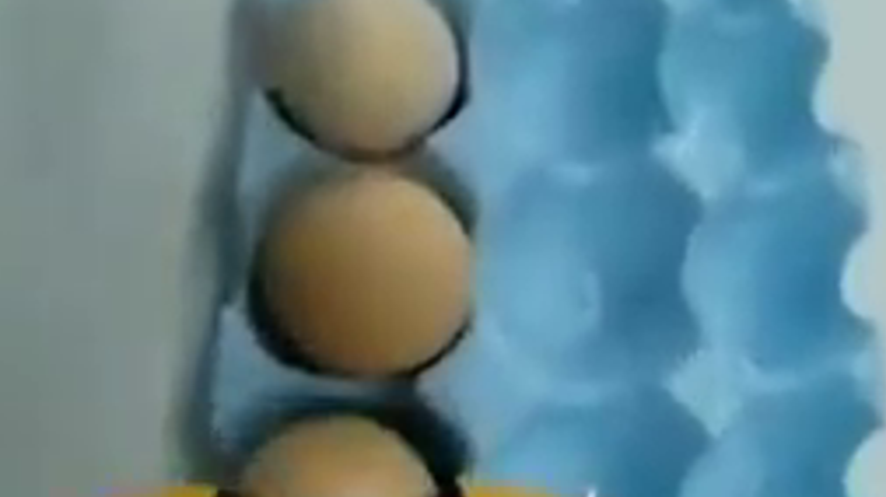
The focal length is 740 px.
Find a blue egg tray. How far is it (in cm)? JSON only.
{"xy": [660, 365], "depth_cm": 12.9}
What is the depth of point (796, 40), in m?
0.163
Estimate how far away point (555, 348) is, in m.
0.136
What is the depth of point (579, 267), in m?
0.146
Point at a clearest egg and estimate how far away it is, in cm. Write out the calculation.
Position in the image: (365, 61)
Edge pixels: (290, 118), (442, 17)
Size in the image = sqrt((442 - 290)**2 + (118 - 17)**2) = 182 px
Physical size ~ 3.7 cm
Distance from the camera = focal length * physical size / size in the image = 740 * 3.7 / 182 = 15.0 cm
